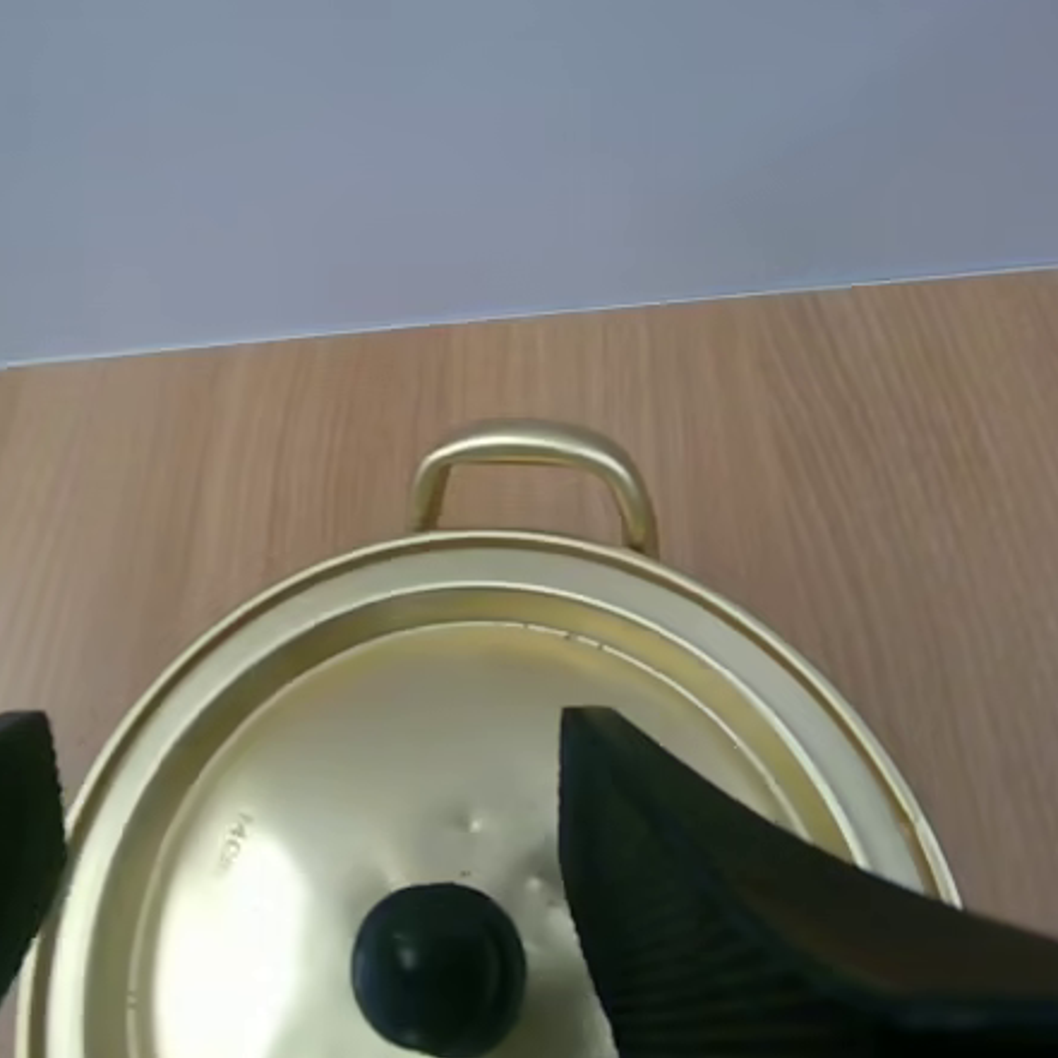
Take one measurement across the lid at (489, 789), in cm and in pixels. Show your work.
Real span ≈ 16.5 cm
Edges: (20, 1051), (768, 634)
Span in the image = √((768 − 20)² + (1051 − 634)²) = 856 px
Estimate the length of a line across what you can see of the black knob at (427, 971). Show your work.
Real span ≈ 2.8 cm
Edges: (351, 971), (524, 971)
Span in the image = 524 − 351 = 173 px
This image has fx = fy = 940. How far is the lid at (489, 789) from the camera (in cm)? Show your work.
Distance from the camera = focal length × real span ÷ span in the image = 940 × 16.5 ÷ 856 = 18.1 cm
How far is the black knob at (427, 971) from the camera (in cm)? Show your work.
Distance from the camera = focal length × real span ÷ span in the image = 940 × 2.8 ÷ 173 = 15.2 cm
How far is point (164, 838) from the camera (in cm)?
19.0
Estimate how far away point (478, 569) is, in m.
0.20
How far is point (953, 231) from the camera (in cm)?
27.8
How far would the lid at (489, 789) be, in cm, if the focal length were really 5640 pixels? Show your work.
Distance from the camera = focal length × real span ÷ span in the image = 5640 × 16.5 ÷ 856 = 108.7 cm
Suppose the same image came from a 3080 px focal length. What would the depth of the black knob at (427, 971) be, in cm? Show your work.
Distance from the camera = focal length × real span ÷ span in the image = 3080 × 2.8 ÷ 173 = 49.8 cm
